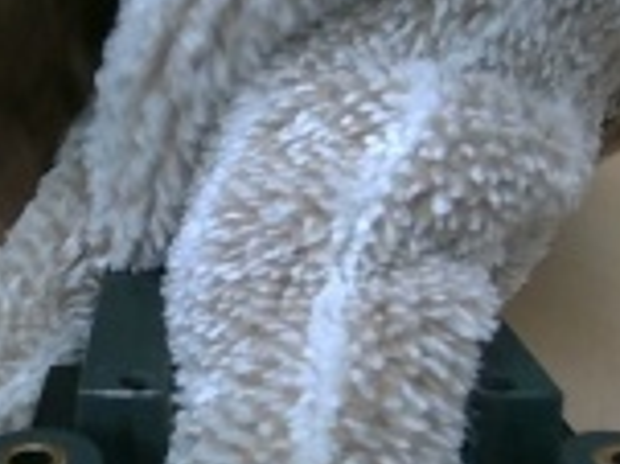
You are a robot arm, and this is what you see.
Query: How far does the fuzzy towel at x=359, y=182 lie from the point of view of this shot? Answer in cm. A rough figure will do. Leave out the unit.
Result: 8
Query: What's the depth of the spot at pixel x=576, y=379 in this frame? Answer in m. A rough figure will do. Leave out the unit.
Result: 0.17
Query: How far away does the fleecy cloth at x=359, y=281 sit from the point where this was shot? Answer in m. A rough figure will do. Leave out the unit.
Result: 0.08
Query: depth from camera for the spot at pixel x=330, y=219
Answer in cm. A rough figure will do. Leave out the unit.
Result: 8
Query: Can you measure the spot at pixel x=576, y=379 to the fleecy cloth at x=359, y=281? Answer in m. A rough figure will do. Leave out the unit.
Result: 0.10
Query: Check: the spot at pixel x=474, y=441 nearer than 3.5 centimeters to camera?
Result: No
